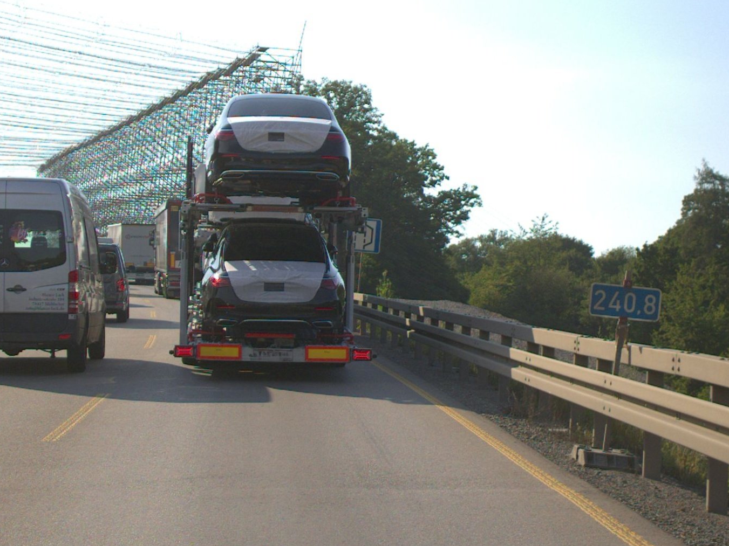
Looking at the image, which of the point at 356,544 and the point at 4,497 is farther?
the point at 4,497

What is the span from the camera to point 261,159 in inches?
907

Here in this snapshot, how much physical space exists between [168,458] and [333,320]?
9182 millimetres

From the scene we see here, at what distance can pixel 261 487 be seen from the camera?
40.6 ft

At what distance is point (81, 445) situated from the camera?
49.4 feet

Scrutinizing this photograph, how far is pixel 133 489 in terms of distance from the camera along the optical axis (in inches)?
481

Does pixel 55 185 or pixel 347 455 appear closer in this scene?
pixel 347 455

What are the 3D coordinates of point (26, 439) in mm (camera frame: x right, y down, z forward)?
(-2866, 1401, 15596)

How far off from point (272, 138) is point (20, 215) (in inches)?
144

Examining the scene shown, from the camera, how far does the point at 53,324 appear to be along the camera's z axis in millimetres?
23804

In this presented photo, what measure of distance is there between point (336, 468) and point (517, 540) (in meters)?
3.51

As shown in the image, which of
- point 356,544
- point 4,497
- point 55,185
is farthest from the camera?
point 55,185

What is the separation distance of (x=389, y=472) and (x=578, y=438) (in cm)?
345

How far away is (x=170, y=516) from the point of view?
1093 cm

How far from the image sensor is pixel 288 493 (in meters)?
11.9

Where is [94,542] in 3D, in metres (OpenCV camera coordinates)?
(-1.44, 1.43, 9.82)

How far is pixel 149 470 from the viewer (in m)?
13.4

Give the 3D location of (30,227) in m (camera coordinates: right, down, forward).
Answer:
(-4.32, -0.58, 23.81)

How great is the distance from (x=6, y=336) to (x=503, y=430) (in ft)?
28.9

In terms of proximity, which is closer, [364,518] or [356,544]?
[356,544]

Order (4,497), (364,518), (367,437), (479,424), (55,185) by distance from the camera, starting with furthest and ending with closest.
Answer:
(55,185)
(479,424)
(367,437)
(4,497)
(364,518)

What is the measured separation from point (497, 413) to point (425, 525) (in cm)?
888

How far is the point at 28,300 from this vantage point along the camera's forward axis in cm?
2376
